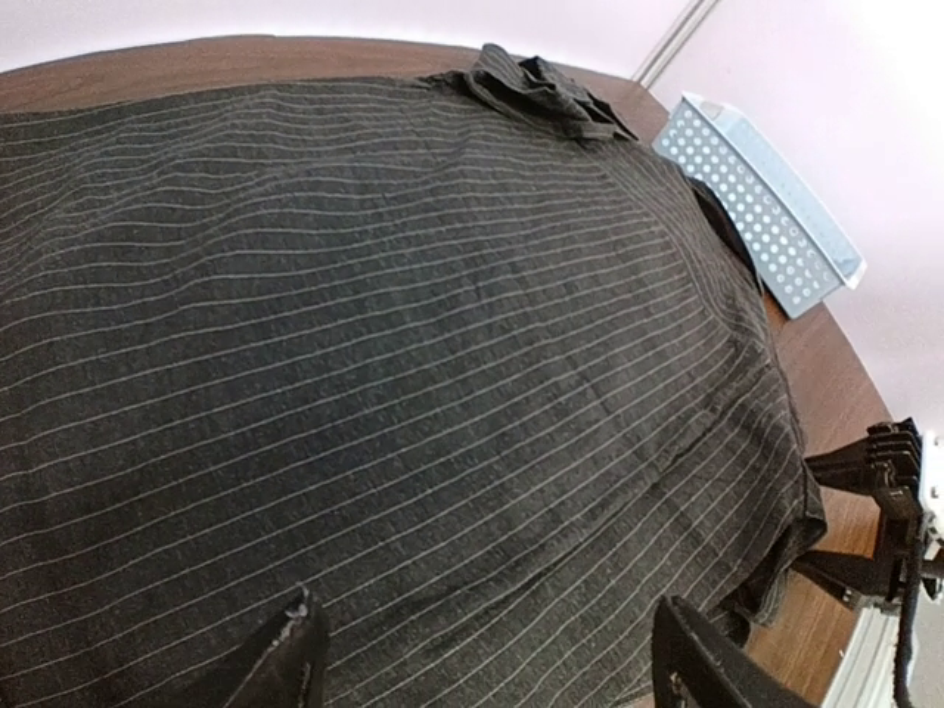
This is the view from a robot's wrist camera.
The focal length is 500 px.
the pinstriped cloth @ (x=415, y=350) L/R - left
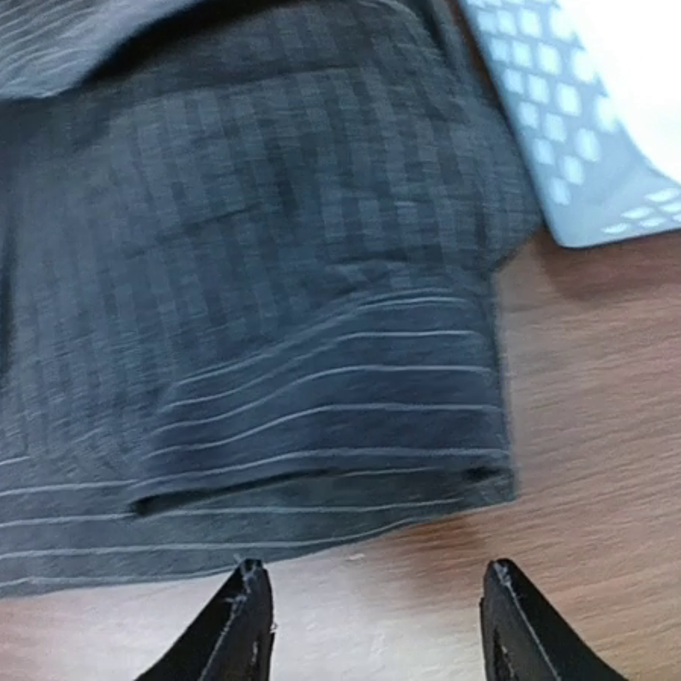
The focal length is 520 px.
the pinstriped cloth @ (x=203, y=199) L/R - left
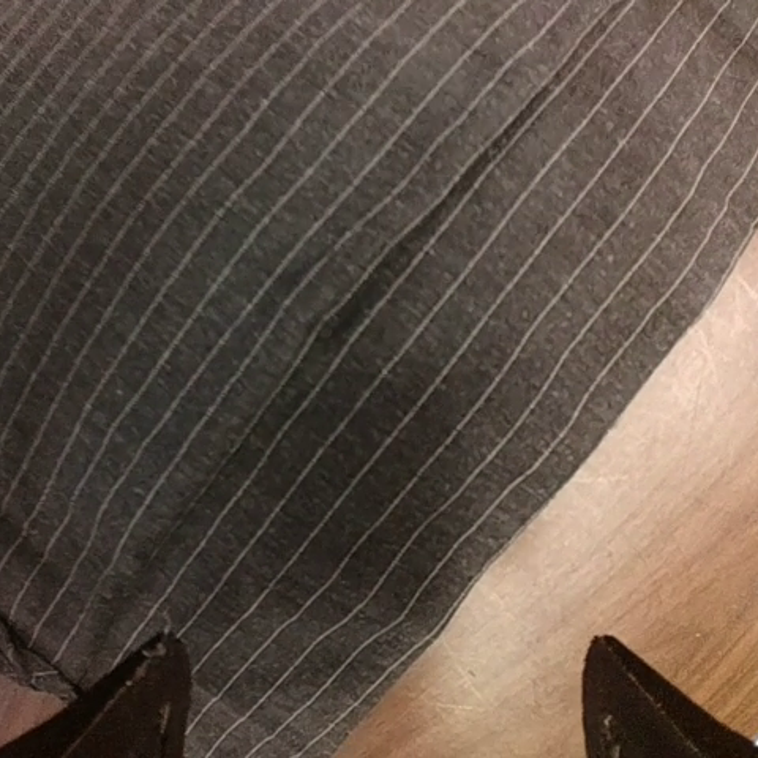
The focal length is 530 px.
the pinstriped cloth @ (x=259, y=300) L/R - left
